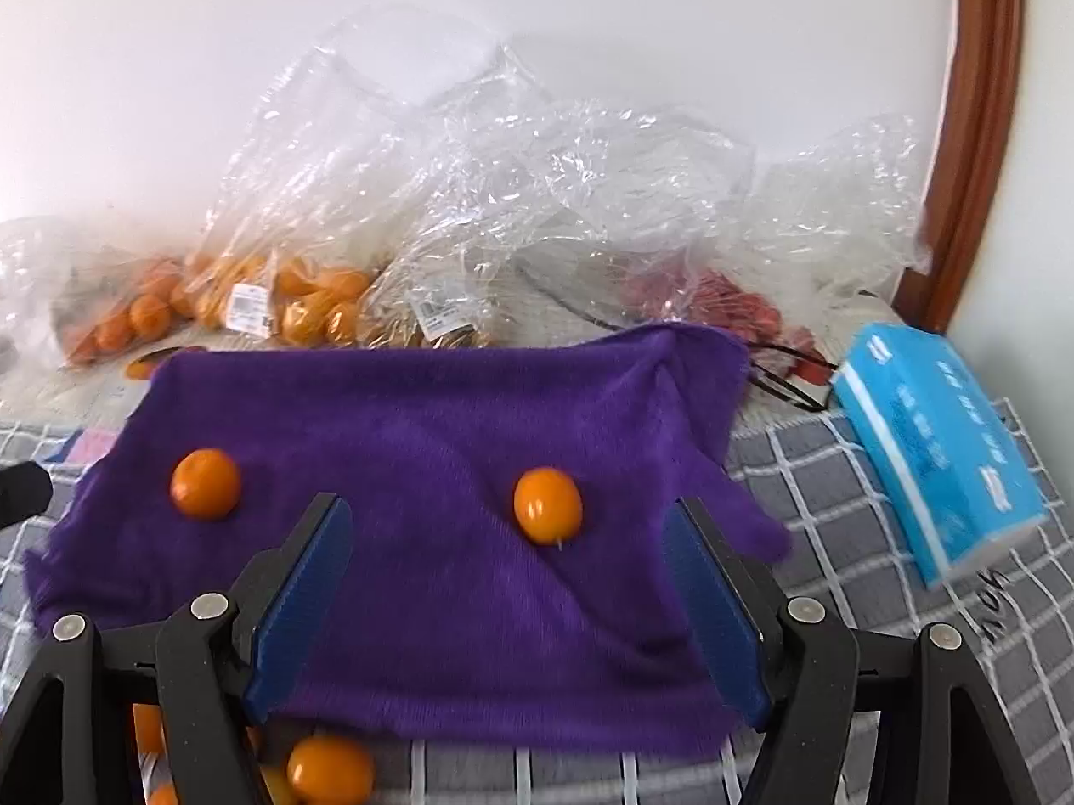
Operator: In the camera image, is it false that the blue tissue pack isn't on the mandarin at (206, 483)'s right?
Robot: yes
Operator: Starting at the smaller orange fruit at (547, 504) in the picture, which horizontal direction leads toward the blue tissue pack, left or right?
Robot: right
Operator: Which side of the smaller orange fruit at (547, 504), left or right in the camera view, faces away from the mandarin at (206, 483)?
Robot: right
